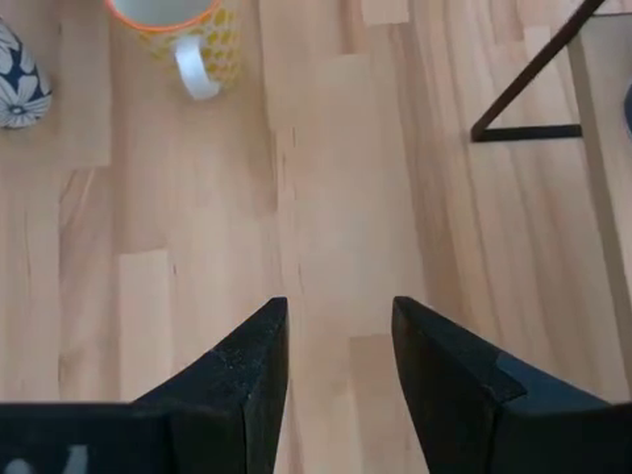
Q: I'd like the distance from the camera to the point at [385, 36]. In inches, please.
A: It's about 15.1 inches away.
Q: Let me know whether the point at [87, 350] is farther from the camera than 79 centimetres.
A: No.
